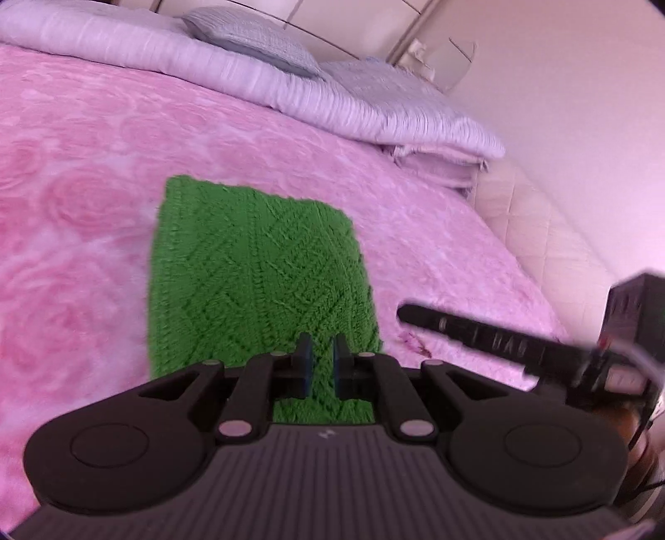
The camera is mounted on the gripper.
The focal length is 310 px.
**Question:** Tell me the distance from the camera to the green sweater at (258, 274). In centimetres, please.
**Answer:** 22.9 cm

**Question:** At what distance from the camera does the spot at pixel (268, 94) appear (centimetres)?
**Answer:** 66.6 cm

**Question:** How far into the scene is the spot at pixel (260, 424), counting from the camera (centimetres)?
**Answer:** 6.1 cm

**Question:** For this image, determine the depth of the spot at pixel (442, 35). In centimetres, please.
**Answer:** 144.6 cm

